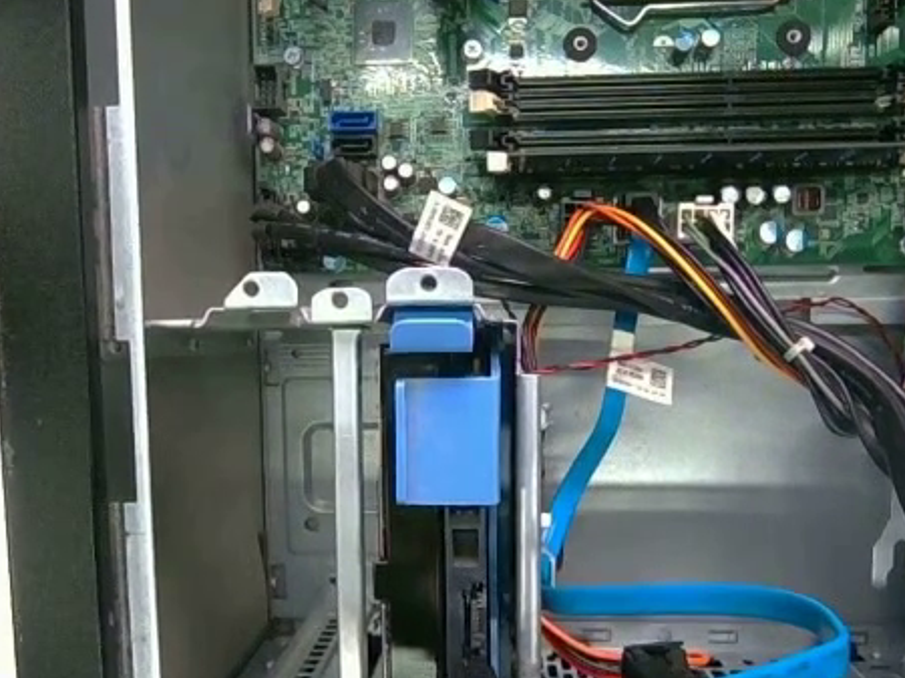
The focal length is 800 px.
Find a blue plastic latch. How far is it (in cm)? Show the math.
Location: (447, 415)
Endpoints: (447, 379), (447, 505)
Span in the image = 505 - 379 = 126 px
Real span ≈ 2.6 cm
Distance from the camera = focal length * real span / span in the image = 800 * 2.6 / 126 = 16.5 cm
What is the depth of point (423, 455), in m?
0.163
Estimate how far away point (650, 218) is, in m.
0.267
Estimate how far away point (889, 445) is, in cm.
21.8
